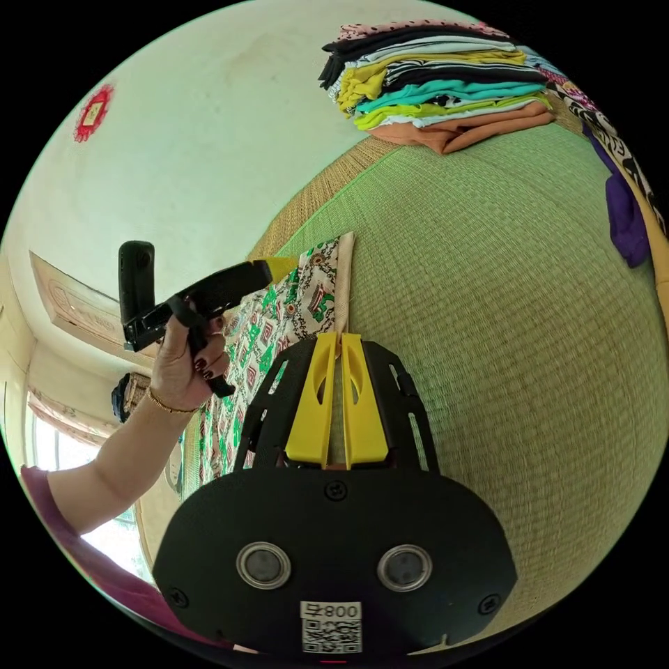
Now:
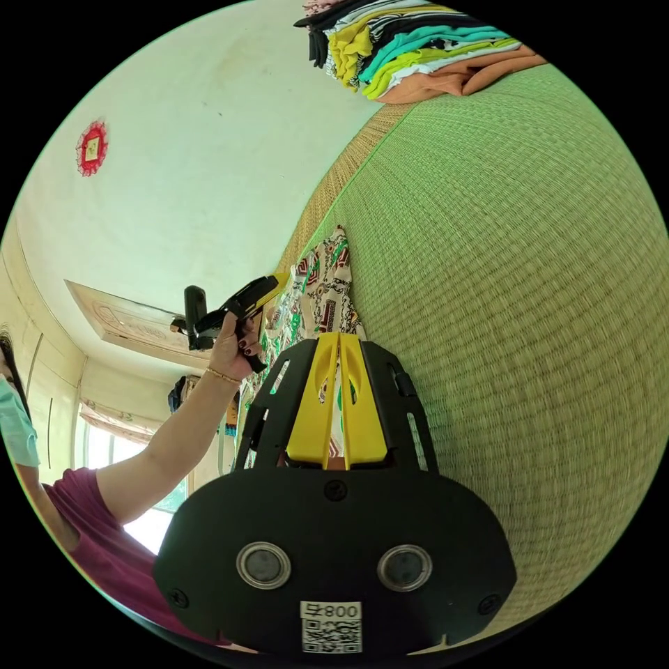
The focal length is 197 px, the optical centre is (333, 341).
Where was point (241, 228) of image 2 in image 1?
[208, 229]
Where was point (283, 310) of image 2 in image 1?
[242, 317]
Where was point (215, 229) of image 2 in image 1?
[183, 225]
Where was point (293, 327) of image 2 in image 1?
[252, 336]
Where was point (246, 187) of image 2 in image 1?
[221, 189]
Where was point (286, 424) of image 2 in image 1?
on the gripper
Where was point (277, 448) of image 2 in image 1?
on the gripper
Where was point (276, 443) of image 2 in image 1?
on the gripper
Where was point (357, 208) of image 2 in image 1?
[325, 237]
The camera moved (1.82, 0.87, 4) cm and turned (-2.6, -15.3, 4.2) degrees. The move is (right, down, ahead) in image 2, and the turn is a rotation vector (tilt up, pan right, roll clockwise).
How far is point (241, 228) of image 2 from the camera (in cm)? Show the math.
Same point in image 1: (208, 229)
Lens distortion: too large to triangulate
Depth by eye ≈ 65.8 cm
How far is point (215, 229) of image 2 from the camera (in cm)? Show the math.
Same point in image 1: (183, 225)
Lens distortion: too large to triangulate
Depth by eye ≈ 63.9 cm
